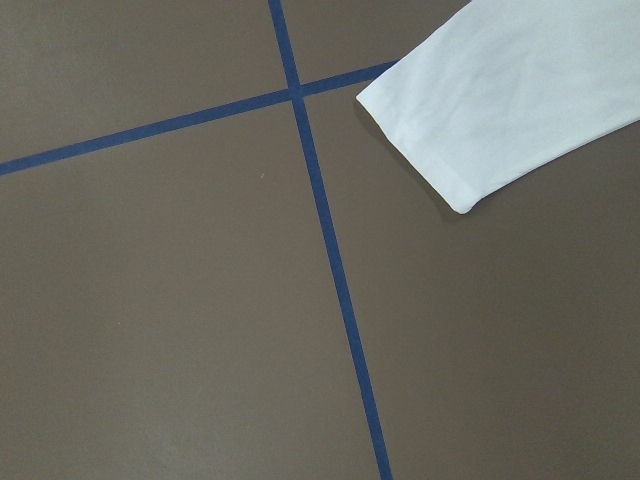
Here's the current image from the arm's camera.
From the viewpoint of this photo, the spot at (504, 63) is 36.7 centimetres away.
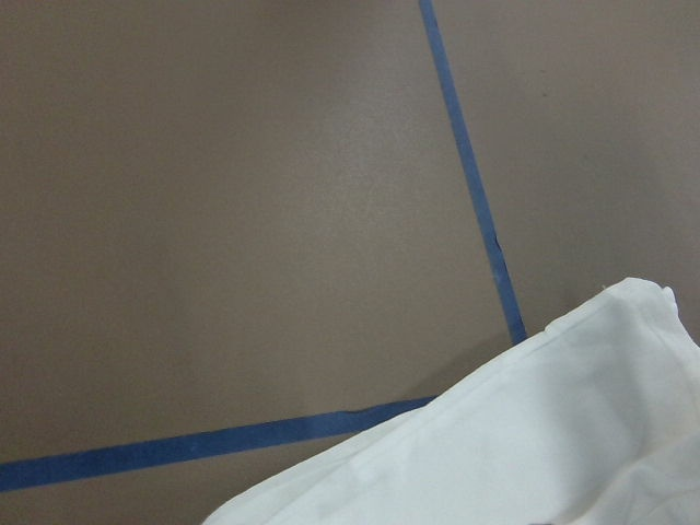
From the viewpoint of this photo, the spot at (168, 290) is 22.8 centimetres away.
